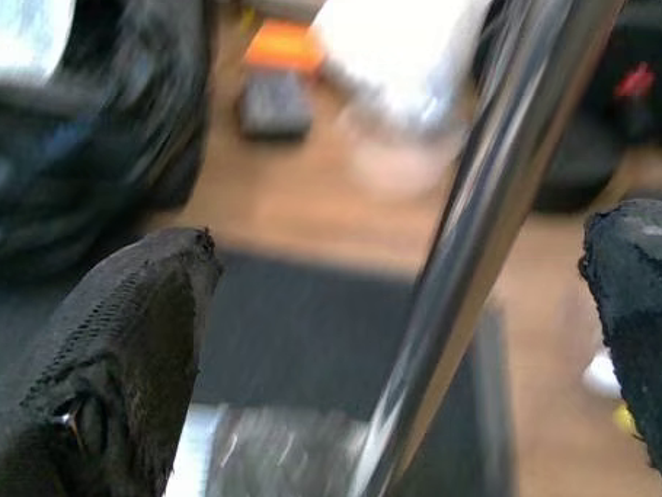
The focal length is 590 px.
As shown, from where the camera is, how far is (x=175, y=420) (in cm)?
8.5

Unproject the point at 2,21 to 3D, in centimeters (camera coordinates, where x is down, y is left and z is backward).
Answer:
(-24.6, 35.6, -62.5)

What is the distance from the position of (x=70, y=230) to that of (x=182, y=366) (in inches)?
20.72

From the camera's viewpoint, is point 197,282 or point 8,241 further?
point 8,241

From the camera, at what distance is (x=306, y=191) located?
77.0 centimetres

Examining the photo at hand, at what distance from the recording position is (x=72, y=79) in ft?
1.63

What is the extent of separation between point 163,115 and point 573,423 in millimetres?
458

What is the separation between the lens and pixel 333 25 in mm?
922

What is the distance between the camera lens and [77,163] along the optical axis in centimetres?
52.4

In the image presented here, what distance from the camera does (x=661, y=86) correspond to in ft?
2.81

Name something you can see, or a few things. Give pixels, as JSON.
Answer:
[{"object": "pole", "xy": [530, 111]}]

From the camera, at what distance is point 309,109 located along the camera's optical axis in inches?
33.31

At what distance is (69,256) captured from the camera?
0.57 m

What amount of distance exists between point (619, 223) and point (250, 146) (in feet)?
2.53

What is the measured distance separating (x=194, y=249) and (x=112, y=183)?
19.24 inches

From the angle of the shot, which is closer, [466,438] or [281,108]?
[466,438]

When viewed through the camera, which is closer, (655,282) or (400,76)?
(655,282)

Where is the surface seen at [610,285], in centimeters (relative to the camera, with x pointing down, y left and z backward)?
(0.6, -4.3, -9.2)
